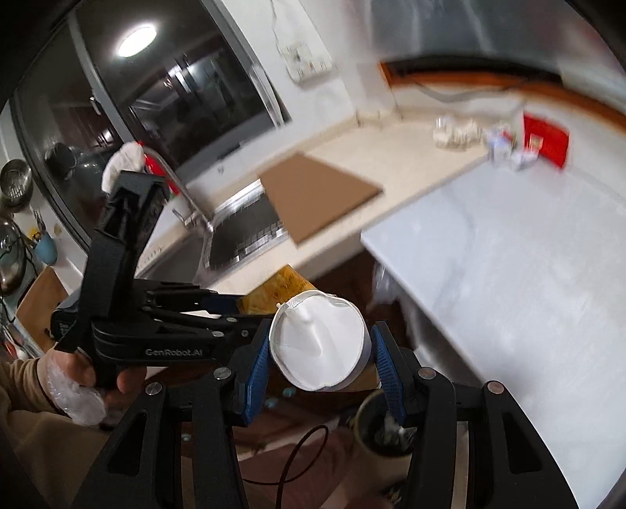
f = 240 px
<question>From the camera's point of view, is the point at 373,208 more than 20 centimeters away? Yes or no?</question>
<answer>Yes.</answer>
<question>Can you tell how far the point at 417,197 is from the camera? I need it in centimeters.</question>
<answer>40.7 centimeters.</answer>
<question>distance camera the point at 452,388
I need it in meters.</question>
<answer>0.064 meters.</answer>
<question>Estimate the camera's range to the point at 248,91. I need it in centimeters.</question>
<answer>73.3 centimeters.</answer>
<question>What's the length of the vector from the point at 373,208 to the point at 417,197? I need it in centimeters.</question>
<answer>8.6 centimeters.</answer>
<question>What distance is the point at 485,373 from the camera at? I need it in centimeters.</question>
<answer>18.5 centimeters.</answer>
